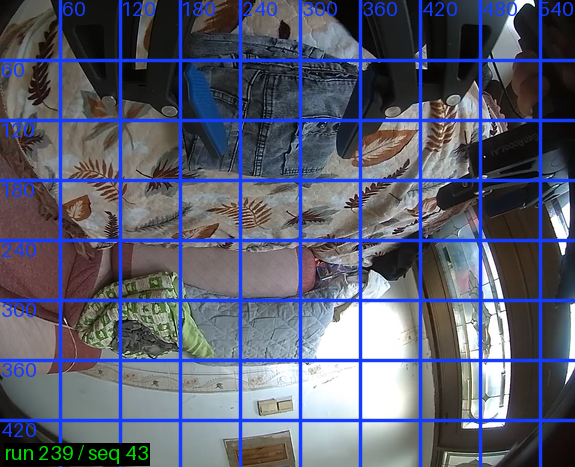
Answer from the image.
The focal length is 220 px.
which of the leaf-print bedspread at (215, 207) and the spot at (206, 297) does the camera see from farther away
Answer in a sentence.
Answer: The spot at (206, 297) is the more distant one.
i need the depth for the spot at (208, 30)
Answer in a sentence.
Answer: I'd say 189 mm.
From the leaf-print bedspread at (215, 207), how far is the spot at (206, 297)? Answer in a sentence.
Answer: That's roughly 346 mm.
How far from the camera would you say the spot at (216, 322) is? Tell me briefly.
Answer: 656 mm or so.
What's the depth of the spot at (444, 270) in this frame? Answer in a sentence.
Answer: The depth is 1072 mm.
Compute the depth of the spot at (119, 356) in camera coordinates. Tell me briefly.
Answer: Looks like 635 mm.
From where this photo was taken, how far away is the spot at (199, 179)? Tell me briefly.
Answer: Roughly 429 mm.
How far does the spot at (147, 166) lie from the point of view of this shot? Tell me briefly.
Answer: 363 mm.
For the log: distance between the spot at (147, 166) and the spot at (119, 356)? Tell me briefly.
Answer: Just about 933 mm.
